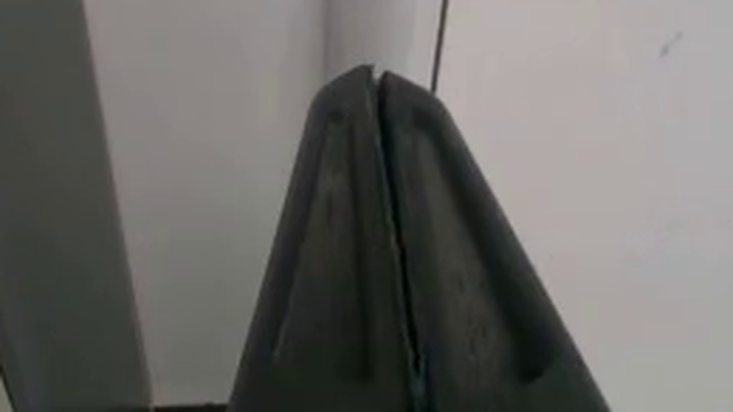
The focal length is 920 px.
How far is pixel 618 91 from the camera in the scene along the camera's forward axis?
1.084 ft

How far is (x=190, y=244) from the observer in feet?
2.447

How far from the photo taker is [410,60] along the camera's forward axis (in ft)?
1.027

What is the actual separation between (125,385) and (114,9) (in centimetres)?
31.2

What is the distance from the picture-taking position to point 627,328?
0.440 meters

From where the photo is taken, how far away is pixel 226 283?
2.585 feet

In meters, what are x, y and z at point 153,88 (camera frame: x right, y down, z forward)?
(-0.148, -0.081, 0.625)

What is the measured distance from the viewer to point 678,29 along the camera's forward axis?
12.33 inches

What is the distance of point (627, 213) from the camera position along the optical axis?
1.248 feet

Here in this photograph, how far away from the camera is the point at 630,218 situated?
0.383 m

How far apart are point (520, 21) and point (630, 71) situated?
0.048m

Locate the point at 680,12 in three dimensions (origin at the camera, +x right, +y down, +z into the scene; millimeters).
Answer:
(104, -64, 308)

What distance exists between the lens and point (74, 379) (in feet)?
1.771

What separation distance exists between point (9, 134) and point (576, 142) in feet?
0.805

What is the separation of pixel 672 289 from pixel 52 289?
0.312 metres

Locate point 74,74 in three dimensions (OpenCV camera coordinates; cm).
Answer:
(-17.7, -7.9, 54.4)
